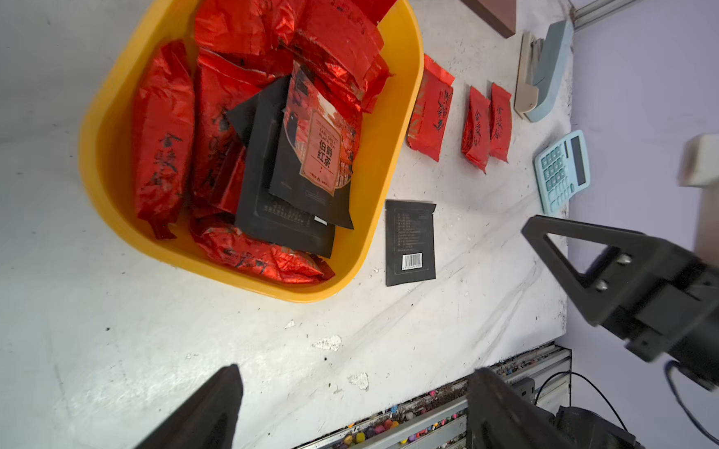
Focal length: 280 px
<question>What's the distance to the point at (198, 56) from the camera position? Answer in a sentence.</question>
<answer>The estimated depth of the point at (198, 56) from the camera is 0.171 m.</answer>
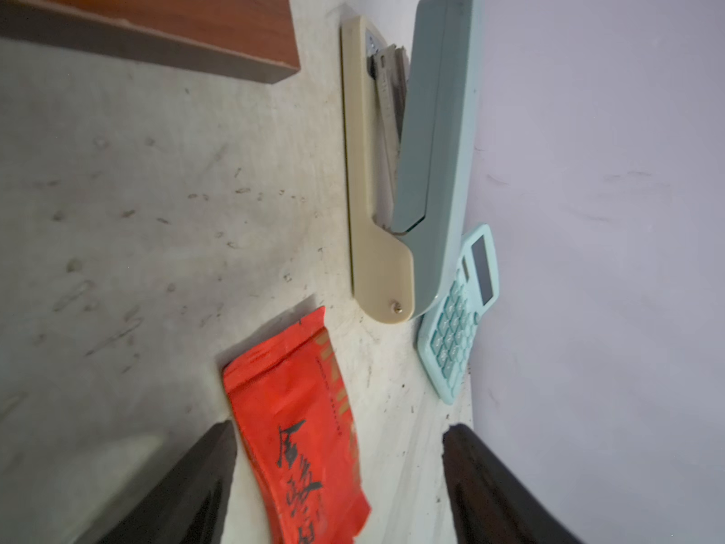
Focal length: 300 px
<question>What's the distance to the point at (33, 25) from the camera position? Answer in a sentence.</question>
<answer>The estimated depth of the point at (33, 25) from the camera is 0.055 m.</answer>
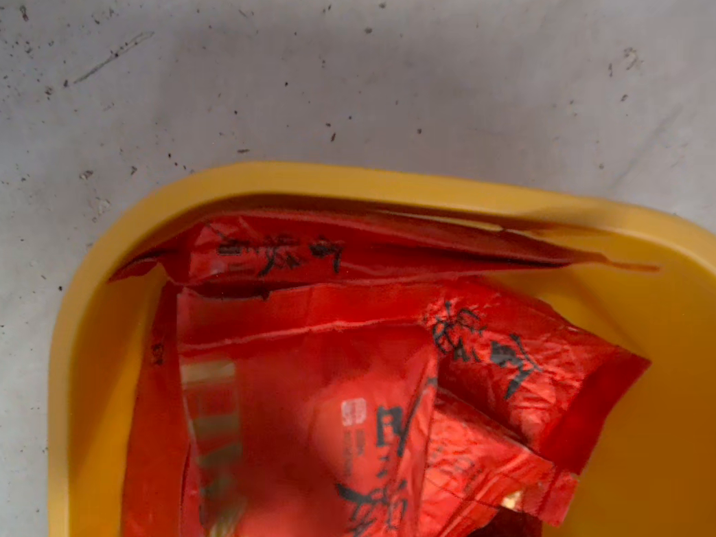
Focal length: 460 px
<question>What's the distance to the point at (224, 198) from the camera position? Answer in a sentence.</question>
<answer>The estimated depth of the point at (224, 198) from the camera is 0.091 m.</answer>
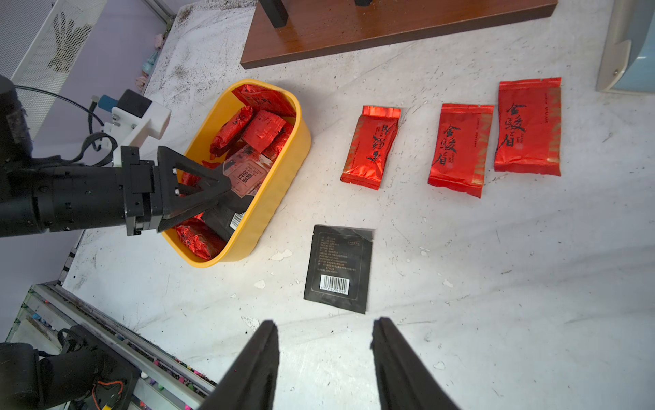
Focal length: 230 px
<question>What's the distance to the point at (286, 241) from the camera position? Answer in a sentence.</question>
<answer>The estimated depth of the point at (286, 241) from the camera is 0.323 m.</answer>
